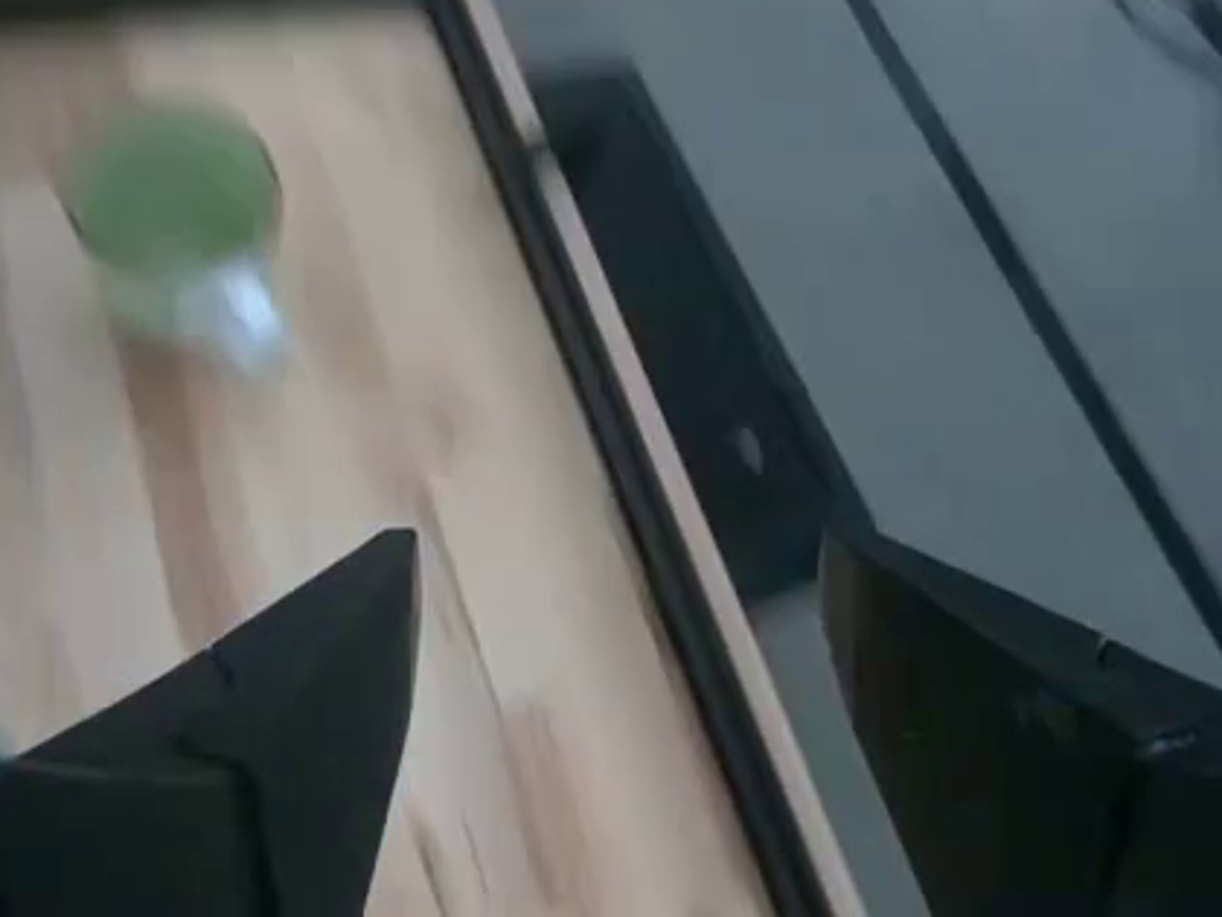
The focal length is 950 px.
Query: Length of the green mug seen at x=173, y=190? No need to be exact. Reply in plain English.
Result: It's about 11 cm long.
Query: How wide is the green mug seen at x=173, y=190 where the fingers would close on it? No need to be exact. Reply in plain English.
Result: Best guess: 7 cm.
